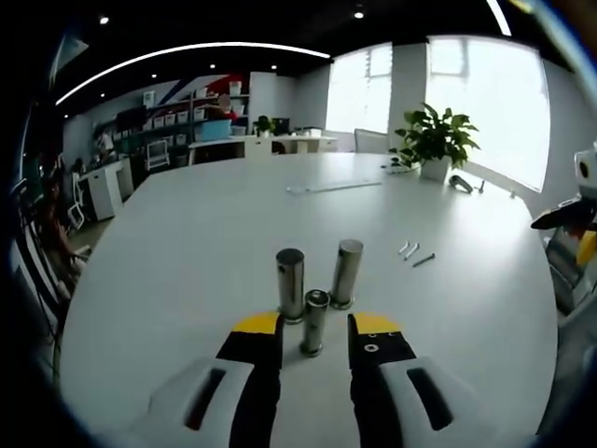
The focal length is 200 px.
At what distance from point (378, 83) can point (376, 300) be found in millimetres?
3645

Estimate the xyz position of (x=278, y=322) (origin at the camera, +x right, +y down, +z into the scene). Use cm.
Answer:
(-1.8, 5.0, 9.5)

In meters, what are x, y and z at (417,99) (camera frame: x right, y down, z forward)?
(1.465, -1.786, 2.040)

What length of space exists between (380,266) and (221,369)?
209mm

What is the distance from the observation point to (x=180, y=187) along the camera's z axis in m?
0.470

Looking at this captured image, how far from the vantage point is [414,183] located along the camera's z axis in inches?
25.43

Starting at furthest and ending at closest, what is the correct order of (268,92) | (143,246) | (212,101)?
(268,92) > (212,101) > (143,246)

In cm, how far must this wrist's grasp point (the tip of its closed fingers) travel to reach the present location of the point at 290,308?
3.9

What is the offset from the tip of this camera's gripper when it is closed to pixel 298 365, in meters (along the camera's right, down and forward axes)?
(-0.013, 0.042, 0.004)

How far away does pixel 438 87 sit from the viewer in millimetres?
1712

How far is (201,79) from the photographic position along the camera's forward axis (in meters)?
3.577

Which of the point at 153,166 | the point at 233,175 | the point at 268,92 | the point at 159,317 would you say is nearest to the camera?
the point at 159,317

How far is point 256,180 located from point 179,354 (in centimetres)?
47.6

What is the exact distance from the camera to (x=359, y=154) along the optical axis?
1.212 metres

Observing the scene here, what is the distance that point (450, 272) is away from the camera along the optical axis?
0.709 ft

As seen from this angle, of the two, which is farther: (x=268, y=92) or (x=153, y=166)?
(x=268, y=92)

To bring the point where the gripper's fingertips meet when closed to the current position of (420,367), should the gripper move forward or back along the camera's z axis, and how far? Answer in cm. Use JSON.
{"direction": "back", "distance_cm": 6.2}

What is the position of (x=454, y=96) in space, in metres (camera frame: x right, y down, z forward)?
(1.798, -1.654, 1.583)

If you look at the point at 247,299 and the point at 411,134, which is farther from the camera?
the point at 411,134

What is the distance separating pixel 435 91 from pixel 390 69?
3.111 ft

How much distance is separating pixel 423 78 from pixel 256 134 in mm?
2820

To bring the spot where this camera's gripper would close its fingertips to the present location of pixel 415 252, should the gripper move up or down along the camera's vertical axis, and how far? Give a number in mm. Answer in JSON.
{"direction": "up", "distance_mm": 23}

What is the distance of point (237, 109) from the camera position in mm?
4126

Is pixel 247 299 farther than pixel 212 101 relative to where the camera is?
No

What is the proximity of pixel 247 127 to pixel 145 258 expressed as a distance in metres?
5.284

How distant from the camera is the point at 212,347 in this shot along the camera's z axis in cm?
12.1

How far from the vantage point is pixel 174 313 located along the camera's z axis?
0.141 m
